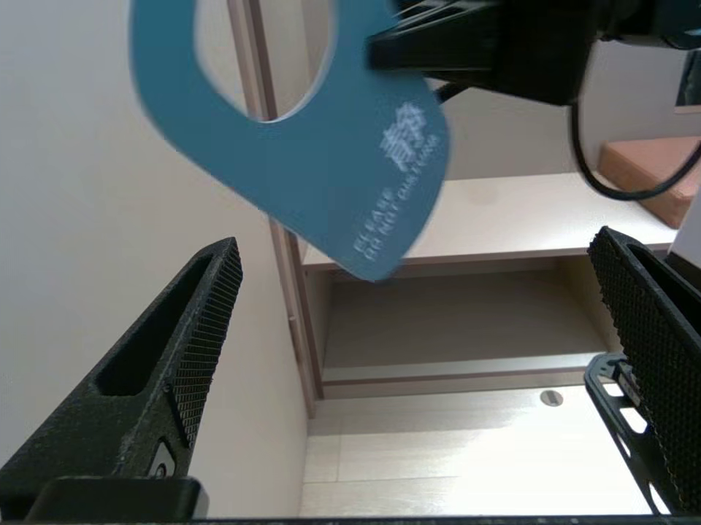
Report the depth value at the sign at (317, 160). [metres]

Somewhere near 0.207 m.

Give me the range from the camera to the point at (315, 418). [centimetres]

The camera is 114.1 cm from the point at (315, 418).

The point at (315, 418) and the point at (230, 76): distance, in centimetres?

The distance is about 78.4 cm.

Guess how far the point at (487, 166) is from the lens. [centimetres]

The point at (487, 166) sits about 142.8 cm away.

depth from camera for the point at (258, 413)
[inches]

Close to 29.0 in.

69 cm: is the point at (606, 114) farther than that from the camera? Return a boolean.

True

